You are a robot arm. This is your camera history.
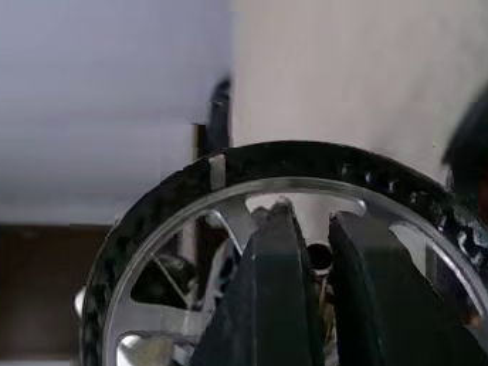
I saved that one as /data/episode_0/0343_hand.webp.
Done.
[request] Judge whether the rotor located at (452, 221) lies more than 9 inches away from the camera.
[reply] no
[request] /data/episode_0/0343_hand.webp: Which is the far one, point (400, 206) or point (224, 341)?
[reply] point (400, 206)
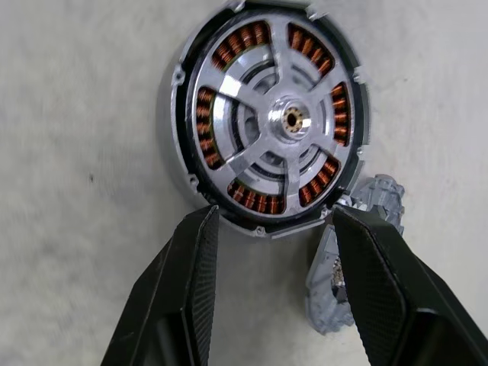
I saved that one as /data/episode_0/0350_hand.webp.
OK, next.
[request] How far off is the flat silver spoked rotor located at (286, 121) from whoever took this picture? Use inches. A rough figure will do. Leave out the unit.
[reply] 5
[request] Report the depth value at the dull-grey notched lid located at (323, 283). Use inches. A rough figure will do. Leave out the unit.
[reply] 5
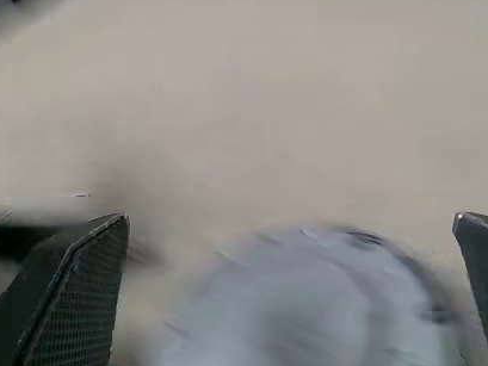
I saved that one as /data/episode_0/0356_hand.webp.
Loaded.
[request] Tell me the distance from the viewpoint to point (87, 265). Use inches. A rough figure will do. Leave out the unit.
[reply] 3
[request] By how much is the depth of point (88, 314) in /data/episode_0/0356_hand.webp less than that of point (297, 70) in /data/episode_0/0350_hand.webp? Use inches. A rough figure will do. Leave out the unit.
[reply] 2
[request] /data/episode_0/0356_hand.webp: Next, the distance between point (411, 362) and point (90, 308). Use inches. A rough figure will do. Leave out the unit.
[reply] 3
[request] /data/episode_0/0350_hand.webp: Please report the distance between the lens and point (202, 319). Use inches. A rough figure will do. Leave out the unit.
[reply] 3
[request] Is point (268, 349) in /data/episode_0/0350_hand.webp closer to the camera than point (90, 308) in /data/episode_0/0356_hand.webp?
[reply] no
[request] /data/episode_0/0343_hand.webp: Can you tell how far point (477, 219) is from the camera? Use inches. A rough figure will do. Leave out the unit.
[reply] 4
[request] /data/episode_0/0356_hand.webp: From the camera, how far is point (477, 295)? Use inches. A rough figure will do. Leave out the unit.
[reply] 4
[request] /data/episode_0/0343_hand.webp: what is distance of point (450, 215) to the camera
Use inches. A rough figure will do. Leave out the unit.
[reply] 4
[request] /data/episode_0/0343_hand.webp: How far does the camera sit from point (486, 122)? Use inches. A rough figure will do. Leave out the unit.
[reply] 7
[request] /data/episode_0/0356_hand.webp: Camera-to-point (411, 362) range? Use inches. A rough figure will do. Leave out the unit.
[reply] 4
